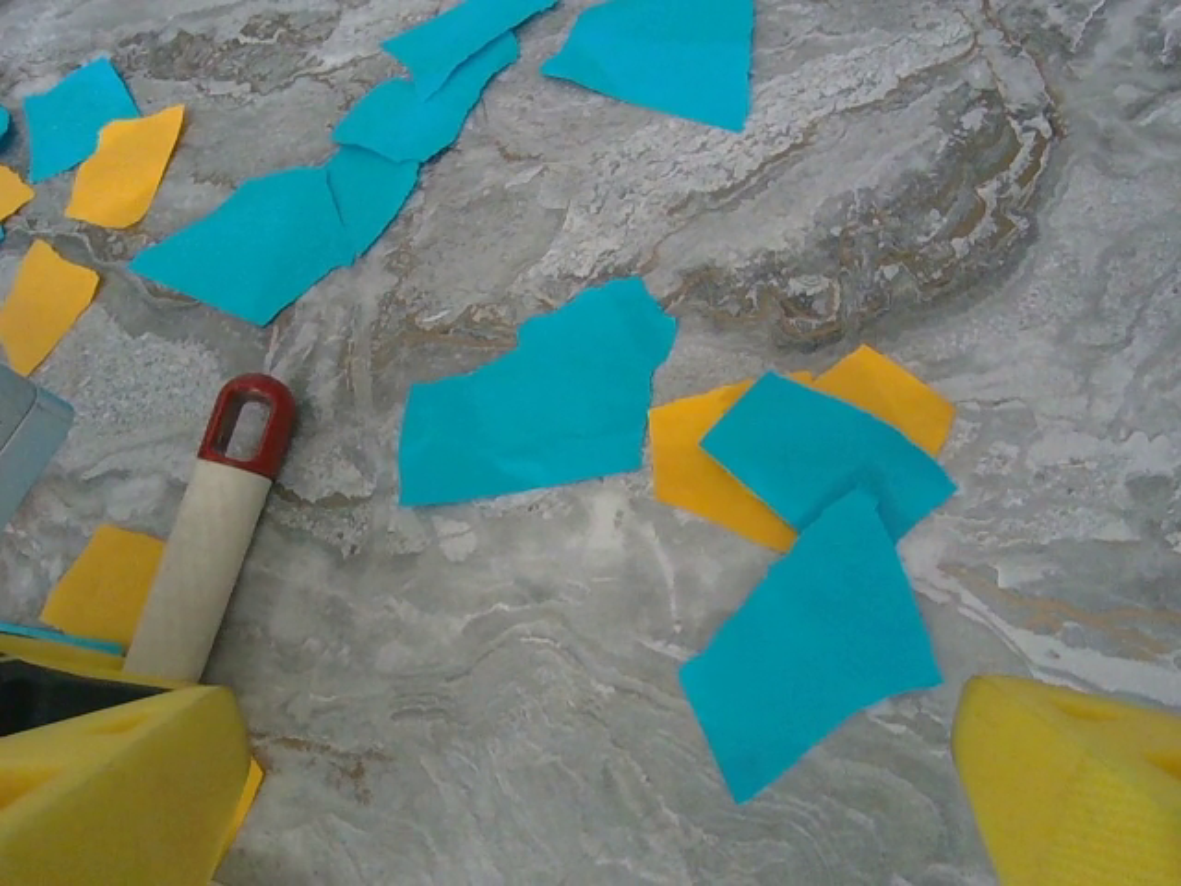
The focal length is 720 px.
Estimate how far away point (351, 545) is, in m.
0.224
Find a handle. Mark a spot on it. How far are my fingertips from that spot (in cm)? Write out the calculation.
Where the fingertips would meet: pixel (601, 716), depth ≈ 9.3 cm
Handle: pixel (248, 388), depth ≈ 23.4 cm
Forward = object depth − fingertip depth = 23.4 − 9.3 = 14.1 cm
Right of the fingertips ≈ -11.4 cm
Down from the fingertips ≈ -5.3 cm
Total distance = √(forward² + right² + down²) = √(14.1² + (-11.4)² + (-5.3)²) = 18.9 cm
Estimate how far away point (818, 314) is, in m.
0.209
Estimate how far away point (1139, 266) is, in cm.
19.0
